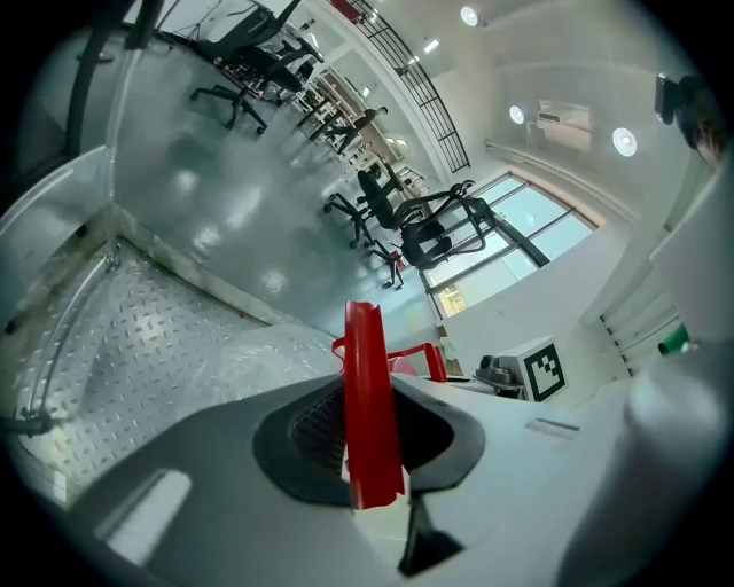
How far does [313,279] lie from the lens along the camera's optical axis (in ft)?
2.697

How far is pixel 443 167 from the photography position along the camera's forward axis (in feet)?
16.086

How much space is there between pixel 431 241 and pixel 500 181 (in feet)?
18.073

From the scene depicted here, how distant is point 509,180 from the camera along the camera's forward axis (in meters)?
3.980

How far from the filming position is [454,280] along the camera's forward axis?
3.855 m

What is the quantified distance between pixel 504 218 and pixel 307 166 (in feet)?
15.367

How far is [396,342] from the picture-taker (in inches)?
50.12

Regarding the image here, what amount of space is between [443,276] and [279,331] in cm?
415.1

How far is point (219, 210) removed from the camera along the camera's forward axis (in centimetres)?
51.0

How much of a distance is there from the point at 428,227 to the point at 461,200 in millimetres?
363

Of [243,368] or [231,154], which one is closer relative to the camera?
[243,368]

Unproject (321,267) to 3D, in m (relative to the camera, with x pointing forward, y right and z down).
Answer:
(0.930, -0.244, -0.115)

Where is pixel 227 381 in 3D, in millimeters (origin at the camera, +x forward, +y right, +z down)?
(396, -411, 276)

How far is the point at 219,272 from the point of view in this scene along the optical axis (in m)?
0.438

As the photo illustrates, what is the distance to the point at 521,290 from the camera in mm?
2516

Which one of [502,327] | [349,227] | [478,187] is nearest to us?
[349,227]

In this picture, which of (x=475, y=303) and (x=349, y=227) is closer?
(x=349, y=227)

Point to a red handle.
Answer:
(368, 377)
